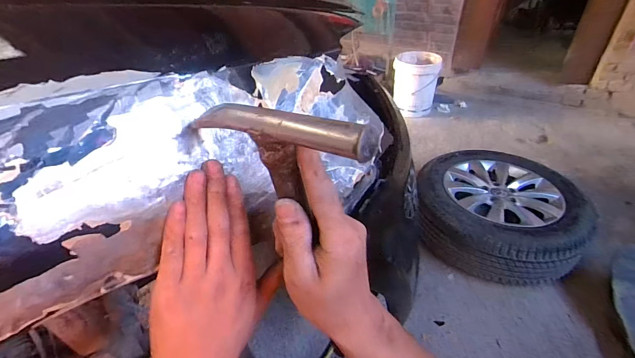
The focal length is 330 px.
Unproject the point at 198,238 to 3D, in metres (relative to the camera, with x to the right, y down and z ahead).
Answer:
(-0.090, 0.045, 0.254)

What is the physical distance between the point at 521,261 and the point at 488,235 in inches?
5.07

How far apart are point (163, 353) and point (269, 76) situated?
0.815 ft

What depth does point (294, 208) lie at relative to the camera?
225mm

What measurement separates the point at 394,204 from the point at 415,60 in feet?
5.864

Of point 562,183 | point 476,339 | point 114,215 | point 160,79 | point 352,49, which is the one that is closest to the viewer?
point 114,215

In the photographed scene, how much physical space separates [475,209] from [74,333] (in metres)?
1.254

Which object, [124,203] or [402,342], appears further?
[402,342]

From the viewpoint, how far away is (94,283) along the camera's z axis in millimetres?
233

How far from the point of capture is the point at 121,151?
23.3 cm

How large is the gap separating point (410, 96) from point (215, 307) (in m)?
2.248

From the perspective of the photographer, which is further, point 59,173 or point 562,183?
point 562,183

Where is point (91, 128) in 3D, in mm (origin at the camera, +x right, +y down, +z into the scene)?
(-151, -34, 223)

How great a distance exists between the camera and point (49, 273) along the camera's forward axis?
213 mm

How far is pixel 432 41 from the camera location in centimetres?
245.2

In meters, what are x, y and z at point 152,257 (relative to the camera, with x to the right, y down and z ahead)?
(-0.126, 0.060, 0.257)

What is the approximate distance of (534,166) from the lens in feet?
4.650

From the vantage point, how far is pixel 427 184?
4.568 ft

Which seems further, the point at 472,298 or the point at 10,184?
the point at 472,298

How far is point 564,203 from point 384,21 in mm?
1621

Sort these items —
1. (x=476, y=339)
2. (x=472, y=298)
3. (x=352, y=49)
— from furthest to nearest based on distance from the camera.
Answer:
(x=352, y=49) → (x=472, y=298) → (x=476, y=339)

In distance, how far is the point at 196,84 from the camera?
0.887 ft

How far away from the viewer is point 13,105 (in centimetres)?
20.1
